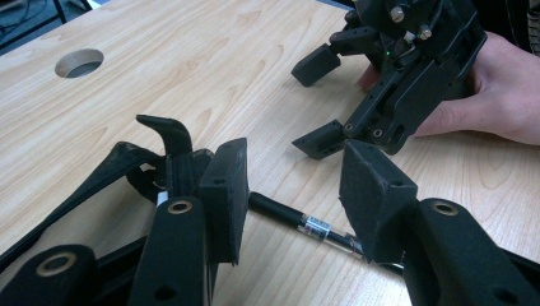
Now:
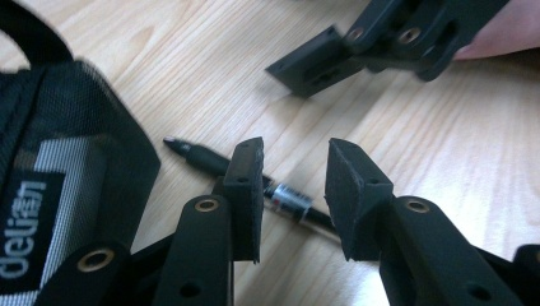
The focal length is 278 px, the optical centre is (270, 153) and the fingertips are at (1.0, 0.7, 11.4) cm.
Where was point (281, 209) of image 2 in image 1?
[311, 233]
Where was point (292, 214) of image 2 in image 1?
[318, 236]
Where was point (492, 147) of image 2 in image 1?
[447, 188]
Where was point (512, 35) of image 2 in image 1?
[442, 124]
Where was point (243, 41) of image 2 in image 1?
[274, 118]
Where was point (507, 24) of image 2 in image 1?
[438, 119]
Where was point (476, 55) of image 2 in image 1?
[425, 134]
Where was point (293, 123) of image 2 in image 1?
[313, 175]
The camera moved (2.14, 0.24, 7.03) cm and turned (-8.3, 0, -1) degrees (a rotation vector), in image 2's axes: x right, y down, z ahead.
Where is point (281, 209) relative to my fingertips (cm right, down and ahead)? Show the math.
Match in image 1: (311, 233)
Lens distortion: small
Corrected for the turn = (311, 233) rotated by (8.3, 0, 1) degrees = (309, 192)
Shift in x = 309 - 281 = 28 px
Pixels from centre = 309 - 270 = 39 px
Depth = (focal length * move right - pixels from centre * move ahead) / shift = (278 * 2.14 - 39 * 7.03) / 28 = (594.92 - 274.17) / 28 = 320.75 / 28 = 11.5 cm
Right of the camera = (x - centre x) * depth / focal length = (281 - 270) * 11.5 / 278 = 0.5 cm
Down from the camera = (y - centre y) * depth / focal length = (209 - 153) * 11.5 / 278 = 2.3 cm
From the fingertips = (right, down, depth) - fingertips = (0.5, 2.3, 11.5) - (1.0, 0.7, 11.4) = (-0.5, 1.6, 0.1) cm
Between the fingers? maybe
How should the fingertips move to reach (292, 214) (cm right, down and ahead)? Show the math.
Match in image 1: (318, 236)
Lens distortion: small
Corrected for the turn = (318, 236) rotated by (8.3, 0, 1) degrees = (315, 194)
Shift in x = 315 - 292 = 23 px
Pixels from centre = 315 - 270 = 45 px
Depth = (focal length * move right - pixels from centre * move ahead) / shift = (278 * 2.14 - 45 * 7.03) / 23 = (594.92 - 316.35) / 23 = 278.57 / 23 = 12.1 cm
Right of the camera = (x - centre x) * depth / focal length = (292 - 270) * 12.1 / 278 = 1.0 cm
Down from the camera = (y - centre y) * depth / focal length = (214 - 153) * 12.1 / 278 = 2.7 cm
From the fingertips = (right, down, depth) - fingertips = (1.0, 2.7, 12.1) - (1.0, 0.7, 11.4) = (0.0, 2.0, 0.7) cm
Between the fingers? no
